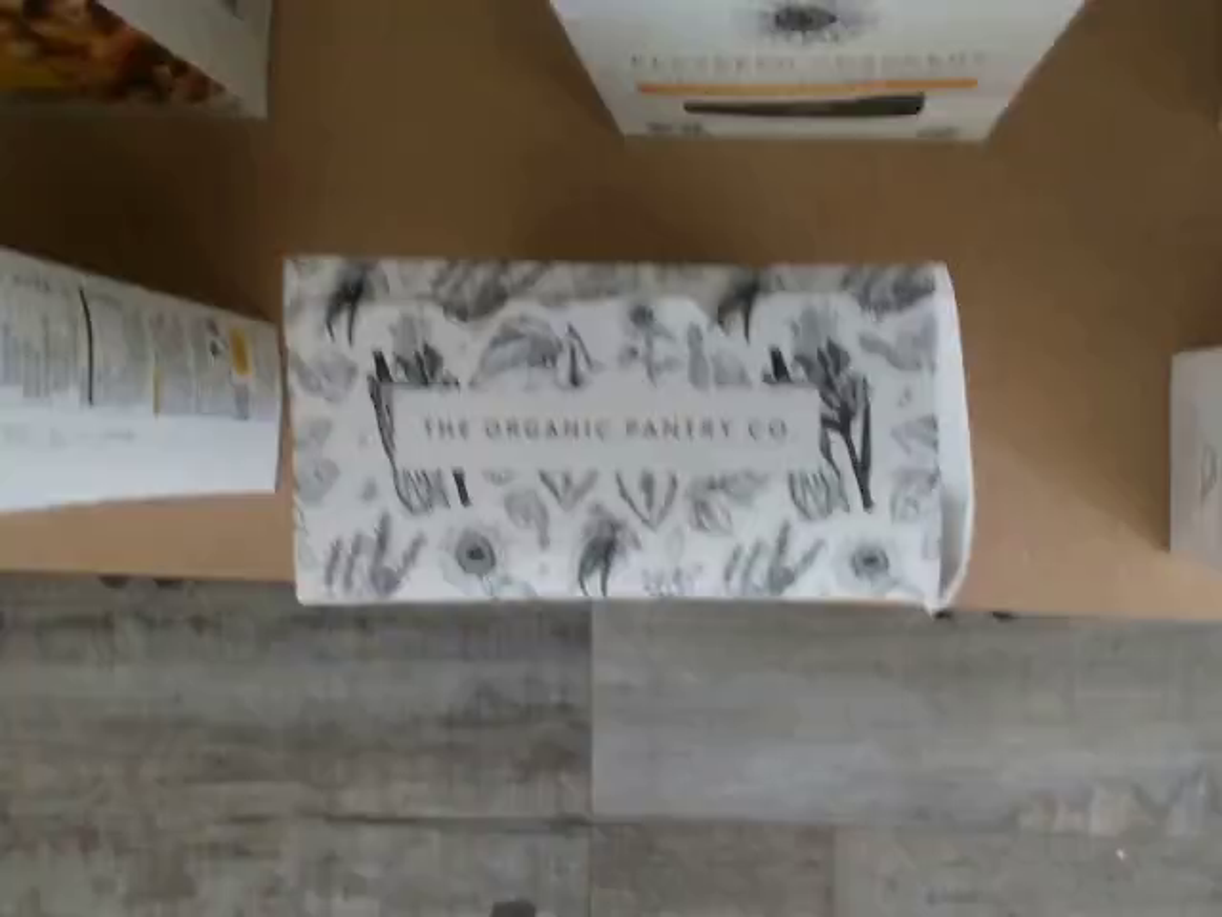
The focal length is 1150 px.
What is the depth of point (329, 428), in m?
0.211
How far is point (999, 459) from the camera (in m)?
0.377
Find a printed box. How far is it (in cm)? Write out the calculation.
Pixel: (680, 67)
Opposite edges: (589, 69), (1032, 69)
Size in pixels = 1032 - 589 = 443 px
True size ≈ 11.8 cm
Distance = focal length * true size / size in pixels = 1150 * 11.8 / 443 = 30.6 cm
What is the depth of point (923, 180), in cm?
37.8
